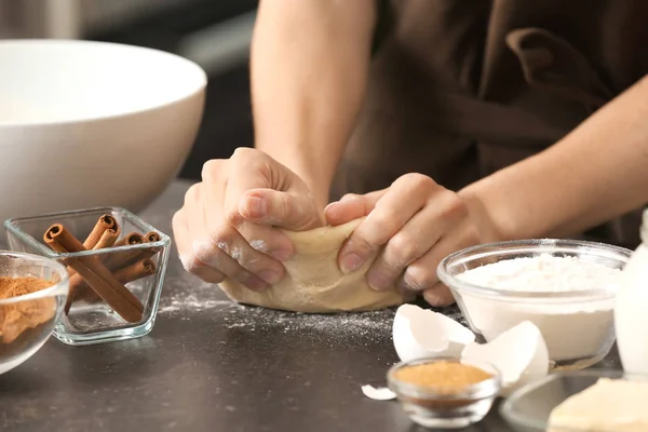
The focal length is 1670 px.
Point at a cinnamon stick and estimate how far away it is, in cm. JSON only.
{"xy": [95, 274], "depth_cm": 116.4}
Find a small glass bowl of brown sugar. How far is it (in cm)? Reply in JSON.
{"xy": [445, 390], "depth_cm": 98.2}
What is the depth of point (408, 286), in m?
1.222
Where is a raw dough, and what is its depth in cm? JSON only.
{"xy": [318, 278], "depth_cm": 121.8}
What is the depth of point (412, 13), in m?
1.447
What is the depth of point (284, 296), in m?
1.219
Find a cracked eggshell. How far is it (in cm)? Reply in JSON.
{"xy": [428, 334], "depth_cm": 109.2}
